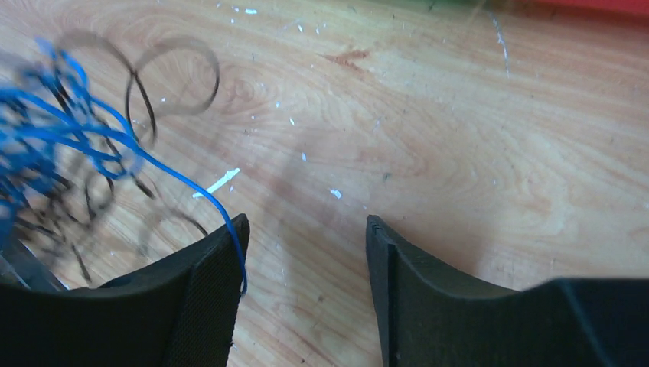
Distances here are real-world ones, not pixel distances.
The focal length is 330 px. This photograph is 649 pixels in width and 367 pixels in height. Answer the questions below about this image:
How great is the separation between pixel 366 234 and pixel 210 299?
73 millimetres

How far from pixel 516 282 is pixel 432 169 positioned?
57 mm

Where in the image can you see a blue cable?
[83, 137]

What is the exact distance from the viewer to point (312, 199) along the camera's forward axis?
0.543 feet

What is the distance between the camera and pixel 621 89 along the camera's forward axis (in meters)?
0.129

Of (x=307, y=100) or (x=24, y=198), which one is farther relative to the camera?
(x=24, y=198)

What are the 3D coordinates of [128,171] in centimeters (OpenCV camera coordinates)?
(-12.5, -0.6, 21.2)

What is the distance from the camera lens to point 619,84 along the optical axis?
129mm

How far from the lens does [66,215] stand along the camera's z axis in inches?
8.87

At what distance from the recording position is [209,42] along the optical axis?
0.206 meters

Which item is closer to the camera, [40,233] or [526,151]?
[526,151]

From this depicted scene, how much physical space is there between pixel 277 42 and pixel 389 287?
151 mm

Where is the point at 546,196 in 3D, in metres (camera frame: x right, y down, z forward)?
(0.090, 0.006, 0.131)

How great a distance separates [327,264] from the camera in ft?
0.517

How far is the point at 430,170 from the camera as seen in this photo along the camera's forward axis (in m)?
0.148

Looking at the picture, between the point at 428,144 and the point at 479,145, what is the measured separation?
0.069 ft

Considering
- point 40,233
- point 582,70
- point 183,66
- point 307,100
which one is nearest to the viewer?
point 582,70

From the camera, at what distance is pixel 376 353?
0.471ft
